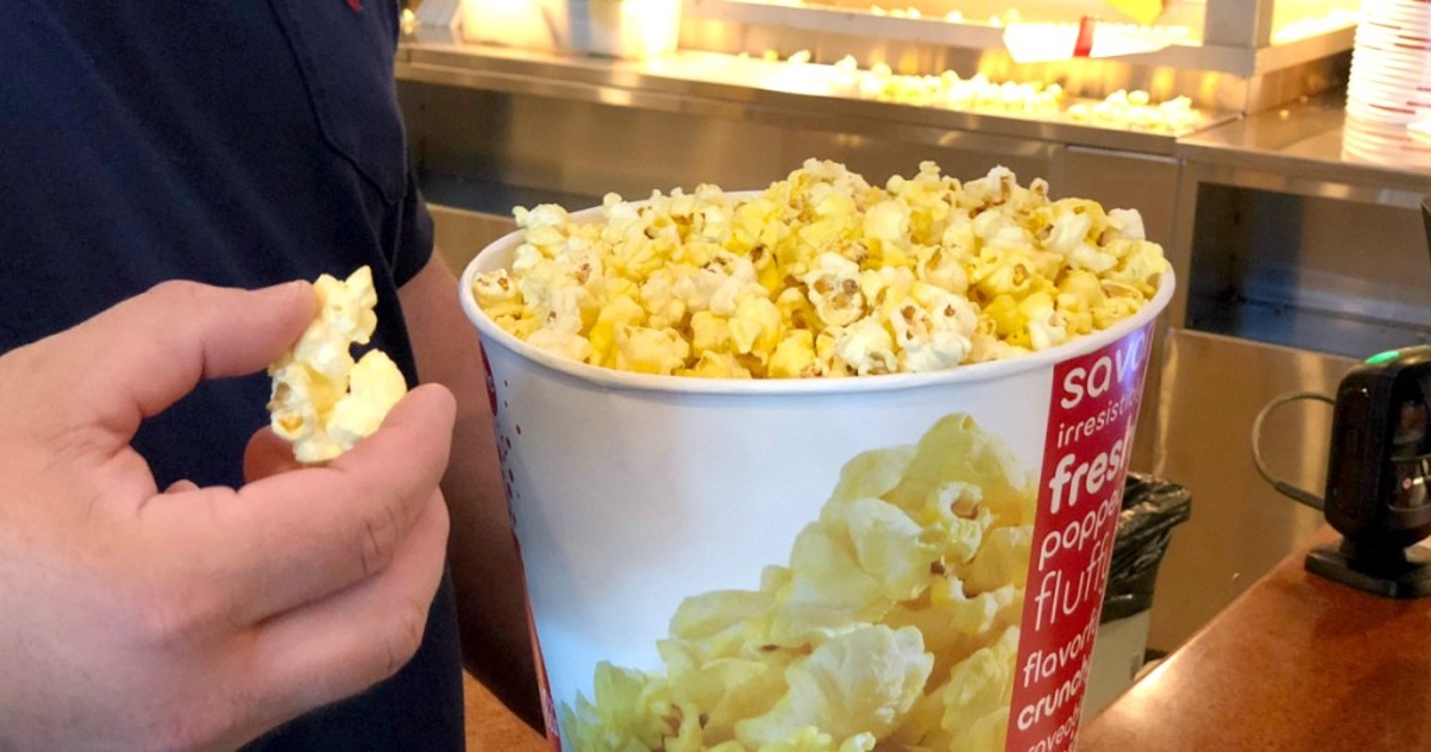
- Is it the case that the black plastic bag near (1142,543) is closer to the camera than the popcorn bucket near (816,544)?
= No.
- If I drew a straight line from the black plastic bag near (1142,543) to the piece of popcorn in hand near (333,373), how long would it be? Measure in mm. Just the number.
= 1045
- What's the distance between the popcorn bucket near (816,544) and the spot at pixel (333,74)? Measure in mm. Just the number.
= 340
